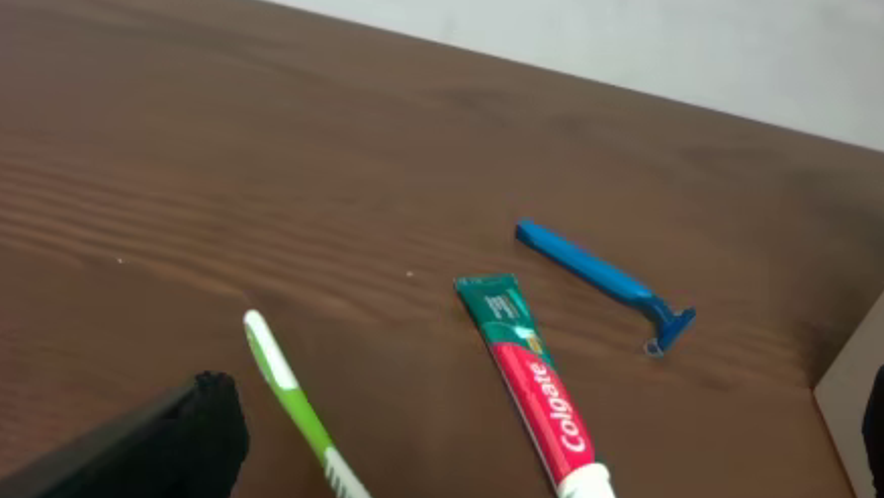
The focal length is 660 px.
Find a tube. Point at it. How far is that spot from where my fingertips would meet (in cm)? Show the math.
Where the fingertips would meet: at (532, 402), depth: about 9.5 cm
Tube: at (490, 292), depth: about 33.4 cm
Ahead = object depth - fingertip depth = 33.4 - 9.5 = 23.9 cm
Right of the fingertips: about -2.4 cm
Down from the fingertips: about 2.9 cm
Straight-line distance = sqrt(ahead^2 + right^2 + down^2) = sqrt(23.9^2 + (-2.4)^2 + 2.9^2) = 24.2 cm
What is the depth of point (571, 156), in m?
0.495
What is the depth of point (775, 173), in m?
0.556
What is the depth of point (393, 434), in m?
0.268
